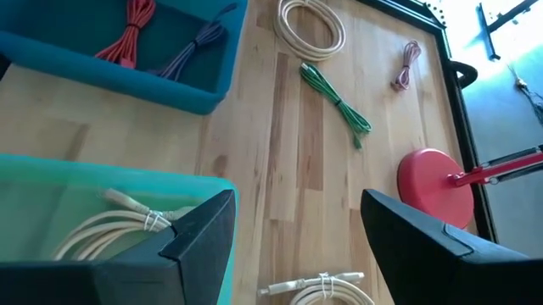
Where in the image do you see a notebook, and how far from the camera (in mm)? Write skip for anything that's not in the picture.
skip
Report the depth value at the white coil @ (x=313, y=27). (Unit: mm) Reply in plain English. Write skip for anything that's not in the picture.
The depth of the white coil @ (x=313, y=27) is 526 millimeters.
